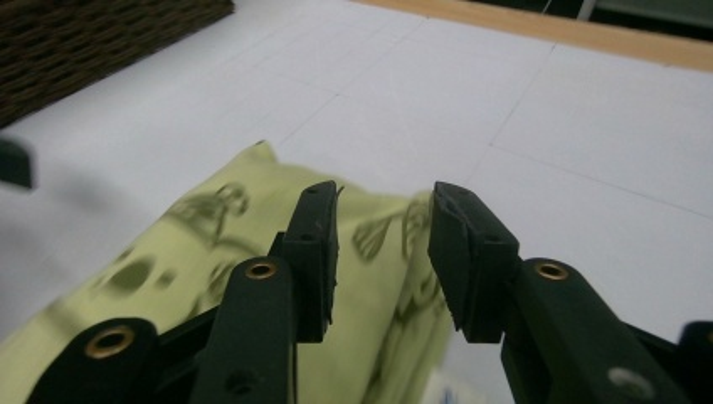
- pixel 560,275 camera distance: 68 mm
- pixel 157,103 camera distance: 291 mm
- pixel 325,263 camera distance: 78 mm
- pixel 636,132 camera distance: 230 mm
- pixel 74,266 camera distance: 193 mm
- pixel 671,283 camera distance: 164 mm
